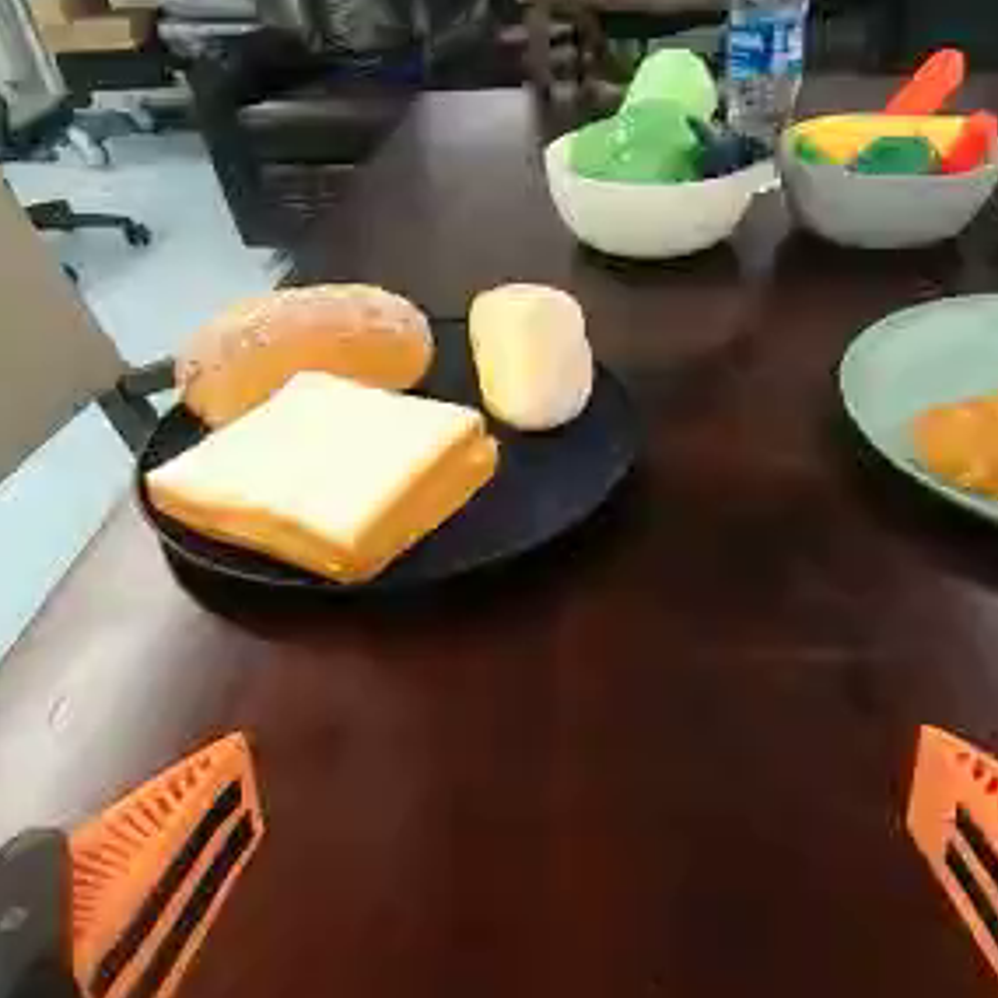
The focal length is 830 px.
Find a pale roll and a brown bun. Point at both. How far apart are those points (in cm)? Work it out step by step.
Pale roll: pixel (527, 358), depth ≈ 42.3 cm
Brown bun: pixel (302, 351), depth ≈ 43.5 cm
Difference in the image plane ≈ 11.8 cm
Depth difference = 43.5 - 42.3 = 1.2 cm
Straight-line distance = √(difference in the image plane² + depth difference²) = √(11.8² + 1.2²) = 11.9 cm
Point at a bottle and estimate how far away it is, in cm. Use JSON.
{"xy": [768, 22], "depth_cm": 66.4}
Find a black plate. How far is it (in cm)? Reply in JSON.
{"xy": [558, 488], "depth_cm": 40.7}
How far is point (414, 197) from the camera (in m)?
0.75
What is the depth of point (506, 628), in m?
0.35
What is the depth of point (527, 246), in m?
0.66
